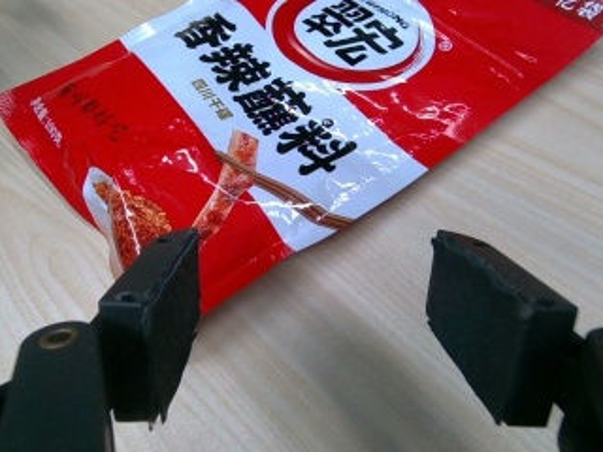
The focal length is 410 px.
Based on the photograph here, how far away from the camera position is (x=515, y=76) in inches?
6.77

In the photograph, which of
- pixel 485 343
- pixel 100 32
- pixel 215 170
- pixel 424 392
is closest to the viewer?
pixel 485 343

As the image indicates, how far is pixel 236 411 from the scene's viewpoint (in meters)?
0.13

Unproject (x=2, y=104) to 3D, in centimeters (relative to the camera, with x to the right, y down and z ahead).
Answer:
(-14.2, -5.8, 18.4)

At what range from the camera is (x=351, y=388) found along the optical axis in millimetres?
129

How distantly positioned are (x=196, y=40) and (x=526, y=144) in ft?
0.49

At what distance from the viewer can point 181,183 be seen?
5.86 inches

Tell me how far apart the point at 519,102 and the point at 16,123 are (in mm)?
218

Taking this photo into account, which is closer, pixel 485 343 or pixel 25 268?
pixel 485 343

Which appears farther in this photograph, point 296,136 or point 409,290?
point 296,136

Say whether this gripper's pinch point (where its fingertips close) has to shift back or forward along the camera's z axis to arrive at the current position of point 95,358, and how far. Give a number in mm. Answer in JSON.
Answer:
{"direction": "back", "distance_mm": 55}

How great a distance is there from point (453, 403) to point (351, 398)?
3.0 cm

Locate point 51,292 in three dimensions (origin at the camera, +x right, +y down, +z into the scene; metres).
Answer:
(-0.100, 0.027, 0.157)

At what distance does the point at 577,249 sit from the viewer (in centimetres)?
14.6

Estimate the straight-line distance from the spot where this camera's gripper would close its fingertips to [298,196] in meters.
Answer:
0.04

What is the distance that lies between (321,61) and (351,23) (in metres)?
0.03

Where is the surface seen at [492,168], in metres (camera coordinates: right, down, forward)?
(0.073, -0.022, 0.162)

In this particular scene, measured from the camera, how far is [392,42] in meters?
0.18

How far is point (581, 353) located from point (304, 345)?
8.4cm

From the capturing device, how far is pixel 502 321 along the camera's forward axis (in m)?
0.07

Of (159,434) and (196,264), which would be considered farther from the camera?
(159,434)

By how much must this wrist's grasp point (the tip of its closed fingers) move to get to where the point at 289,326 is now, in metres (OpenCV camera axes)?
(-0.006, 0.028, 0.028)

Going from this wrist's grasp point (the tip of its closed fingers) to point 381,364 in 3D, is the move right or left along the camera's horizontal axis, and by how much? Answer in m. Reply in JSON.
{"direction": "right", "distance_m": 0.024}

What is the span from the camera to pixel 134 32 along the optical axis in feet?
0.67

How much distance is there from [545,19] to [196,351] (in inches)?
7.84

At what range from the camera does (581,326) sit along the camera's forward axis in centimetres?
13.5

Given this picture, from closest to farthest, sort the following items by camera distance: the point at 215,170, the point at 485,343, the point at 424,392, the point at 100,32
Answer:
the point at 485,343, the point at 424,392, the point at 215,170, the point at 100,32
